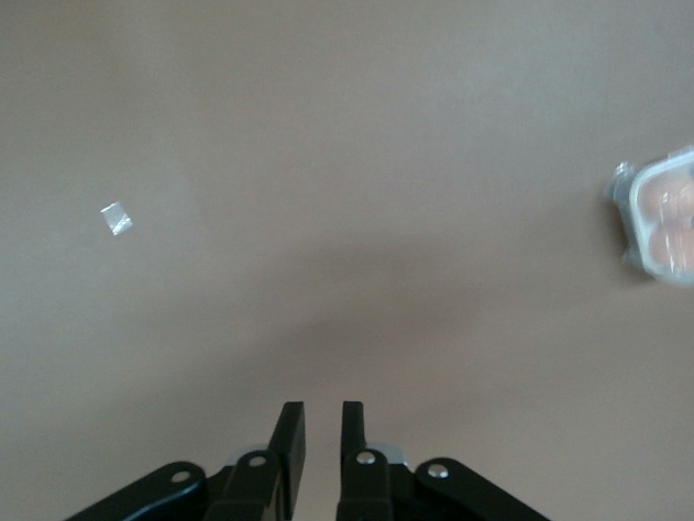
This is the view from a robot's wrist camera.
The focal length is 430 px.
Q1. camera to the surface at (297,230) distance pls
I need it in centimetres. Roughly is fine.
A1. 43 centimetres

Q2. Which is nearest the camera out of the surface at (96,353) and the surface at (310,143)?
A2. the surface at (310,143)

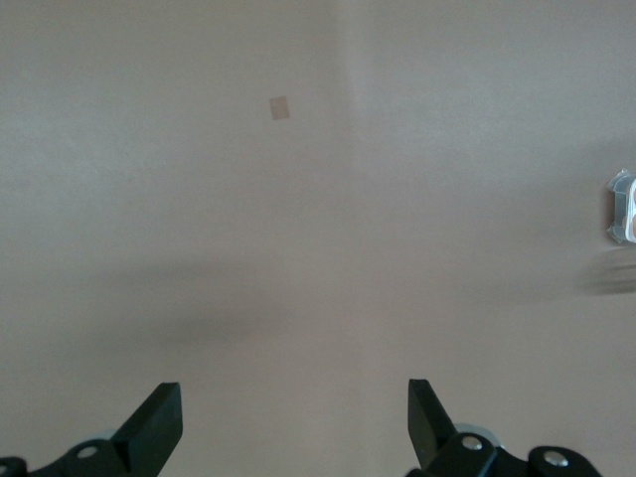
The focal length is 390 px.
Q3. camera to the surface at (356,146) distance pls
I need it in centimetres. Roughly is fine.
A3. 54 centimetres

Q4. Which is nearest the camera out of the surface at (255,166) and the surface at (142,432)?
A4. the surface at (142,432)

